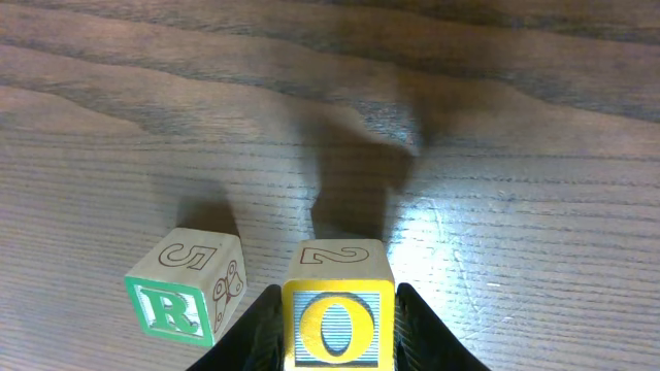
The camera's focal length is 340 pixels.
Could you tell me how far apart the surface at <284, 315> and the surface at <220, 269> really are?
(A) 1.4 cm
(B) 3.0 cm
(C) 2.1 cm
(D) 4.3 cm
D
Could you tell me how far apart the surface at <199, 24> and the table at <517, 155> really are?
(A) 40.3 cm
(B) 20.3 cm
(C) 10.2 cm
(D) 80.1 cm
C
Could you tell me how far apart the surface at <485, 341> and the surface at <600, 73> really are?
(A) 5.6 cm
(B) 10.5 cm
B
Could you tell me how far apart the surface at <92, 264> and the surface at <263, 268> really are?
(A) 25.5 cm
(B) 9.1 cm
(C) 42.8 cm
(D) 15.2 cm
B
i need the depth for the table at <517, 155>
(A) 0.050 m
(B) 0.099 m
B
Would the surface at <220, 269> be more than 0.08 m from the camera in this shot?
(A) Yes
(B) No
A
